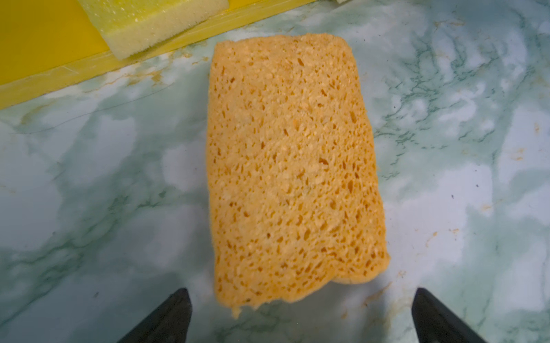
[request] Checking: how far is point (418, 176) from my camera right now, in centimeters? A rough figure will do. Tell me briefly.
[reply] 13 centimetres or so.
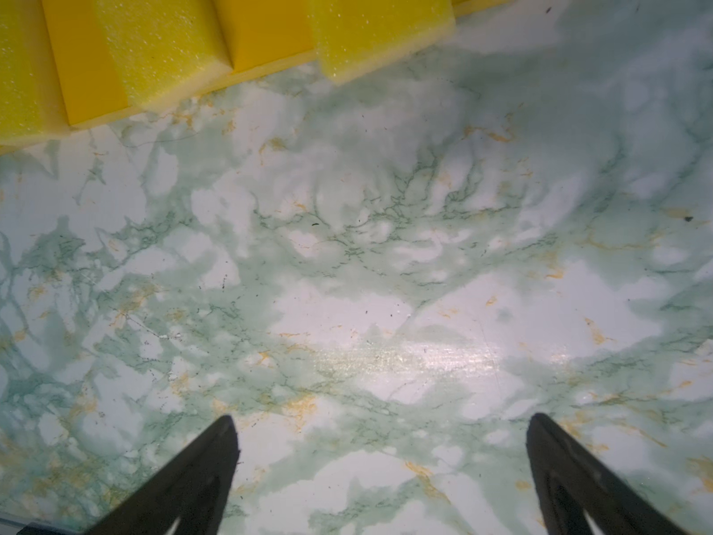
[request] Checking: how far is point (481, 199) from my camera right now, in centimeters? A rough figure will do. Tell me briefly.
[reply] 17 centimetres or so.
